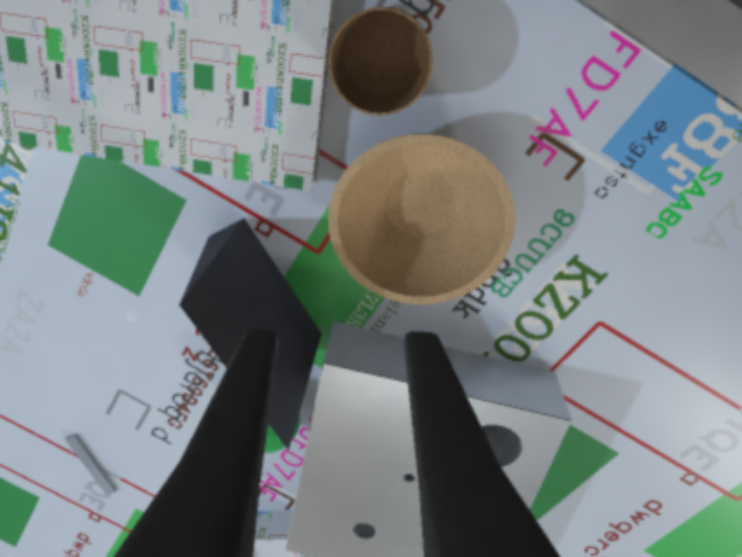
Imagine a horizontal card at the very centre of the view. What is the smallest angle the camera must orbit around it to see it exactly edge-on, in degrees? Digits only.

61

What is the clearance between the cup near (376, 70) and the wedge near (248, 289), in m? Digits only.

0.101

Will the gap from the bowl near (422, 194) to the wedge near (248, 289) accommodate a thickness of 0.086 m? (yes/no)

no

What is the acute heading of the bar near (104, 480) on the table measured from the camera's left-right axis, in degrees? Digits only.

69

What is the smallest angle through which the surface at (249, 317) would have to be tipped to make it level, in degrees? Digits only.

90

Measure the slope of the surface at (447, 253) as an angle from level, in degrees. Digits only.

45

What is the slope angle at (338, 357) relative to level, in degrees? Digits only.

89

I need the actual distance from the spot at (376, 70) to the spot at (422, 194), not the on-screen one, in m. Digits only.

0.071

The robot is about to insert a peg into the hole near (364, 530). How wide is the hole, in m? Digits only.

0.015

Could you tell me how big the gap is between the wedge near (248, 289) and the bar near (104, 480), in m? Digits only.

0.196

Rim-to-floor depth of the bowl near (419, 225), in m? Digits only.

0.030

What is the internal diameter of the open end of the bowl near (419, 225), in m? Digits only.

0.084

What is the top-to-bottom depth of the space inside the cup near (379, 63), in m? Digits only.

0.034

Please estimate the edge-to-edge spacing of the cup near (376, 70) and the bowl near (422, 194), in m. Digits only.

0.012

